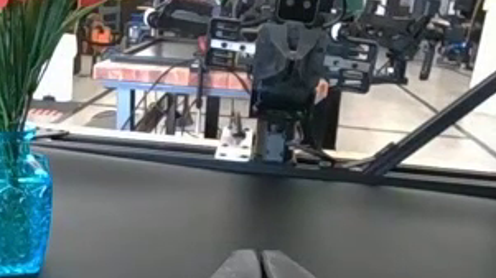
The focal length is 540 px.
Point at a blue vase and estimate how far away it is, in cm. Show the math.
Location: (7, 181)
Edges: (8, 132), (8, 277)
Apparent size = 277 - 132 = 145 px
Physical size ≈ 12.5 cm
Depth = focal length × physical size / apparent size = 540 × 12.5 / 145 = 46.6 cm
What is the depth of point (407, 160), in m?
0.83
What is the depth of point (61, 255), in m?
0.51
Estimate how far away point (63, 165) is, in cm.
74.2
